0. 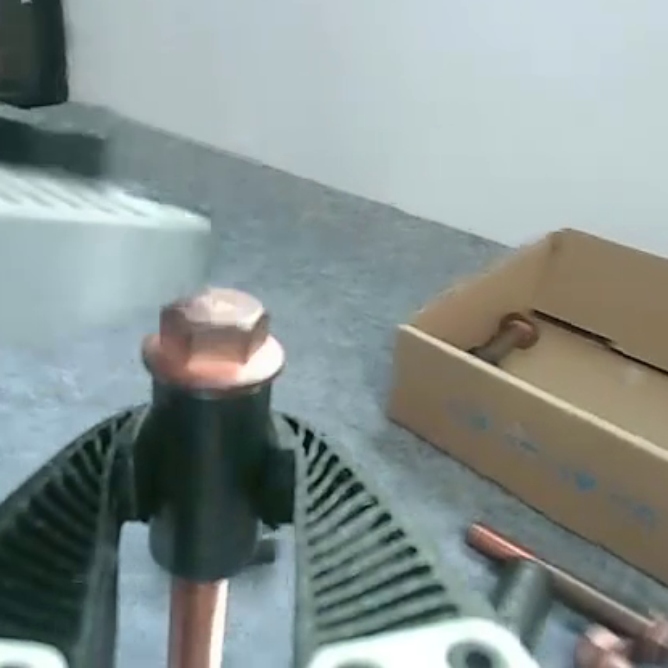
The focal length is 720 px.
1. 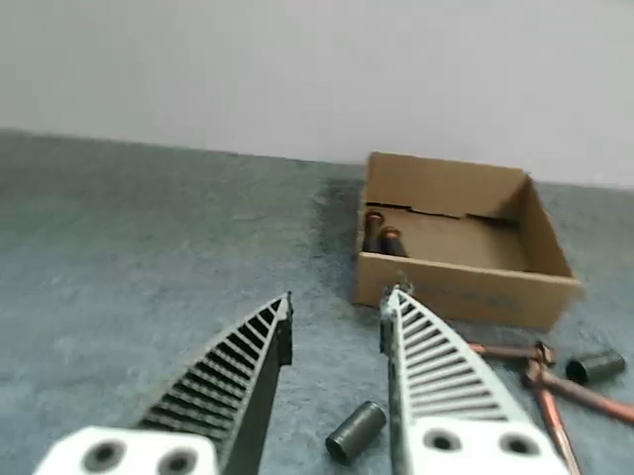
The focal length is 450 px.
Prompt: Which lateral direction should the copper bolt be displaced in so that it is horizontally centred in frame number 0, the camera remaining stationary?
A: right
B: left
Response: A: right

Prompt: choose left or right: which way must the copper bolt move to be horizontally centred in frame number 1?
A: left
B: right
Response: A: left

